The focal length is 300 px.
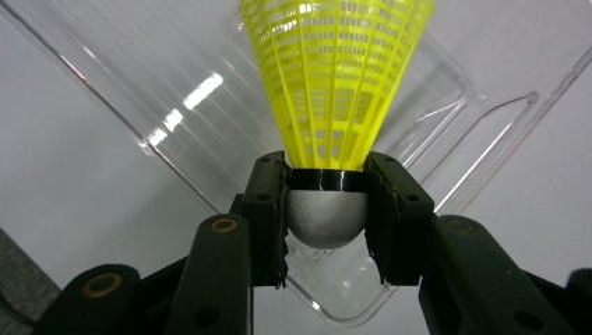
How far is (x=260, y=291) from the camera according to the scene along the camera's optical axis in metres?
0.168

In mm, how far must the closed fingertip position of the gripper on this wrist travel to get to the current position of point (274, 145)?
67

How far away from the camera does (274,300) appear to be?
0.169 m

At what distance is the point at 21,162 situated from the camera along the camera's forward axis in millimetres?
158

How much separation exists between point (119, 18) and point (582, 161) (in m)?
0.298

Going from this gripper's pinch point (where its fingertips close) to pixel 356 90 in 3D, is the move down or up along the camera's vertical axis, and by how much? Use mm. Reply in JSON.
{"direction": "up", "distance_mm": 30}

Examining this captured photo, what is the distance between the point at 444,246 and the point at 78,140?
18.0 centimetres

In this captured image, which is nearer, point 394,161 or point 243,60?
point 394,161

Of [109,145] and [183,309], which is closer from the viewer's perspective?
[183,309]

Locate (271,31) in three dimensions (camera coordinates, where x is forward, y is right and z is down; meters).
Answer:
(0.088, -0.007, -0.040)

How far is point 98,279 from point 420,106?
18.1 centimetres

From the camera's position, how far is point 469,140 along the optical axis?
0.188 m

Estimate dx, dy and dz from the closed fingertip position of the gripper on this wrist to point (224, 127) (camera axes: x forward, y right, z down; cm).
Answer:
(5.8, -5.0, -3.0)

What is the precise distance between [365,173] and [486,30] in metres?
0.167

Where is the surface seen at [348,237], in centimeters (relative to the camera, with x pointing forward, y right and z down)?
(9.5, 1.6, 2.2)

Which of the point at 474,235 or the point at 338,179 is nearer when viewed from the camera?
the point at 474,235

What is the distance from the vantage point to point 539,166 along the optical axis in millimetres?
192

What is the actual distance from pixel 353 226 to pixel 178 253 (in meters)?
0.112

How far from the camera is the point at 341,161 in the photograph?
0.094 metres

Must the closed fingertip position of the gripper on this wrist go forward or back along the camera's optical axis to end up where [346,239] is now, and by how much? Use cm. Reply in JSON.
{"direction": "back", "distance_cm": 1.9}

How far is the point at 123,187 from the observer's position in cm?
16.3

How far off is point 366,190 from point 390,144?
0.307ft

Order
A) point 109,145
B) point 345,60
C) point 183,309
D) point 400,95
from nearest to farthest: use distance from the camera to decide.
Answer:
point 183,309 → point 345,60 → point 109,145 → point 400,95

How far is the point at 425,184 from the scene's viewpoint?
183mm

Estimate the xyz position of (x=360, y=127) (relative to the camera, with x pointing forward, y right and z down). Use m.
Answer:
(0.093, 0.020, -0.012)

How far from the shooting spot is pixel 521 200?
0.622 feet

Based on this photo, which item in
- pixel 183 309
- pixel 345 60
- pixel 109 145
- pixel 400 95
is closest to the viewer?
pixel 183 309
